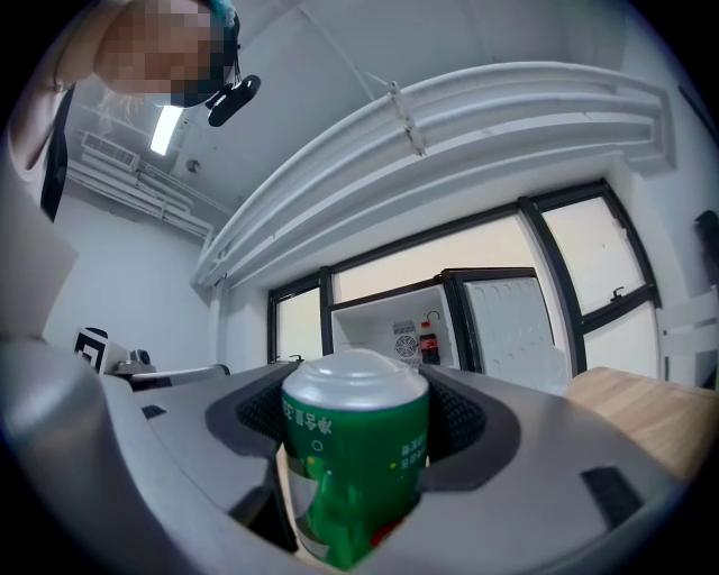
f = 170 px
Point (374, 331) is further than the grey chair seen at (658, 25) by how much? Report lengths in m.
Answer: Not in view.
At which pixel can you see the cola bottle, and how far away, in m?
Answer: (426, 343), 0.531 metres
